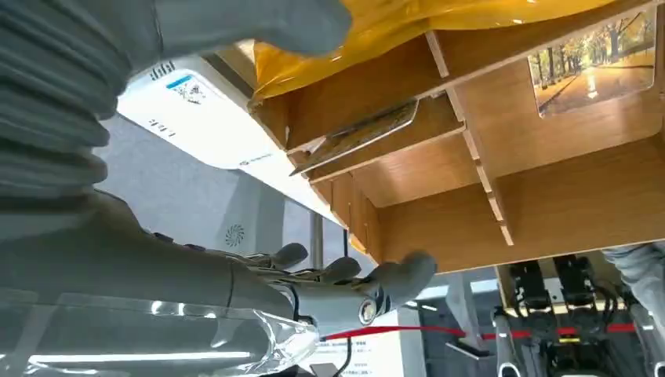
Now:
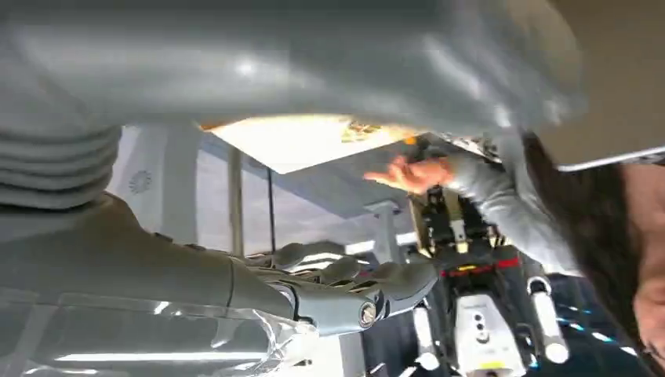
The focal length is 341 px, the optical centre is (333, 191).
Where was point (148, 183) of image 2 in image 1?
[242, 237]
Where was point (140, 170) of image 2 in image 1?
[234, 225]
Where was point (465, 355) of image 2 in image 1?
out of view
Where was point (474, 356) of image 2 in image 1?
out of view
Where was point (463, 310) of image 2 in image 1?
out of view
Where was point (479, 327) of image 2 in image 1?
out of view
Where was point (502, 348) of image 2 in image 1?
out of view
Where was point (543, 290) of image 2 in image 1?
out of view
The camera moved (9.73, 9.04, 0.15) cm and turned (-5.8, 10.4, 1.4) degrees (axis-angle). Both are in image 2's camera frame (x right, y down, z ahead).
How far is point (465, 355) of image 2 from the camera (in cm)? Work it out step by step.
Match in image 1: out of view, so can't triangulate
Depth ≈ 163.0 cm
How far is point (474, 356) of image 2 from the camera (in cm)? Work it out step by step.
Match in image 1: out of view, so can't triangulate
Depth ≈ 161.0 cm
